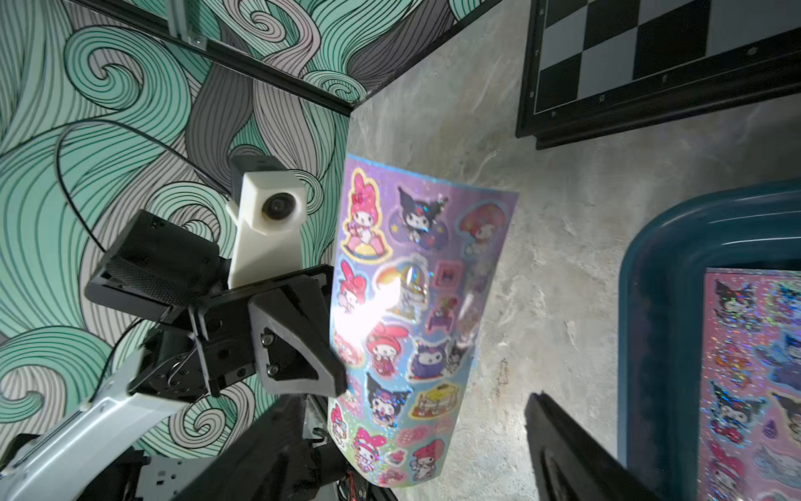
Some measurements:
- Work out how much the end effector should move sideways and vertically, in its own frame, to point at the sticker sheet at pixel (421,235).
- 0.4 centimeters right / 4.6 centimeters up
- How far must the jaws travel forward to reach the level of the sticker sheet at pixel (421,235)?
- 3.1 centimeters
